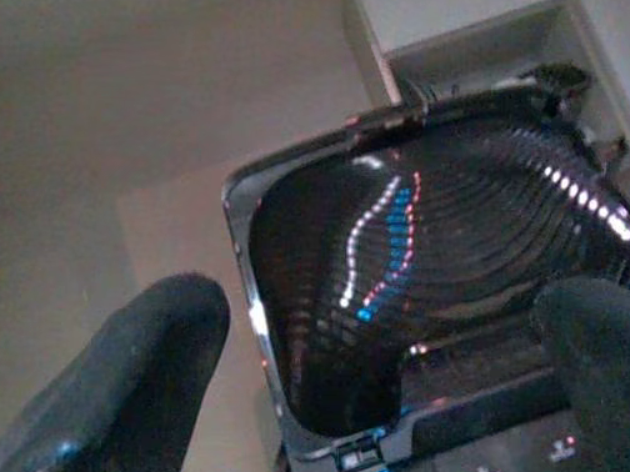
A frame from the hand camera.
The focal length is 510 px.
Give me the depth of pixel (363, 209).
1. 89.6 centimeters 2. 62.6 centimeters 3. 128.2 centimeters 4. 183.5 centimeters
2. 62.6 centimeters
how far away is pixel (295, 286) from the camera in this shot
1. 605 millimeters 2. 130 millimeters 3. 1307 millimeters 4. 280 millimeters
1. 605 millimeters
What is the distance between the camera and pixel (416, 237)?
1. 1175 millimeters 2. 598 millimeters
2. 598 millimeters
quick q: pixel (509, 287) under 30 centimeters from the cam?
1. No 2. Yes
1. No
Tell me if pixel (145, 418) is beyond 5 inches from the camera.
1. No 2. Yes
1. No
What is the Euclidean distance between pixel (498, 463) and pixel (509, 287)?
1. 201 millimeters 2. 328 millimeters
1. 201 millimeters
